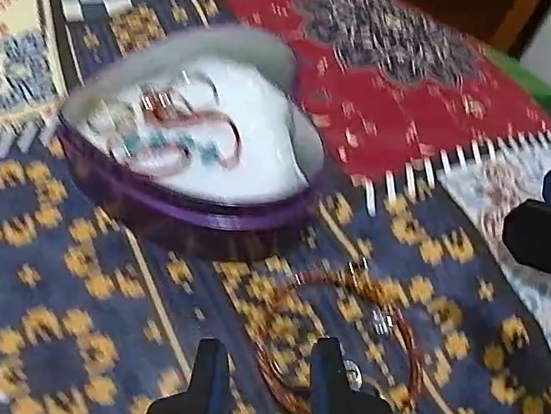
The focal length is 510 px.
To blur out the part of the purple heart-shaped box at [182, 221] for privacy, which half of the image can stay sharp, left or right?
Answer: Right
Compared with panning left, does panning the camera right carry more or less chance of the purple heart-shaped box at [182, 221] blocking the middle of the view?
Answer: Less
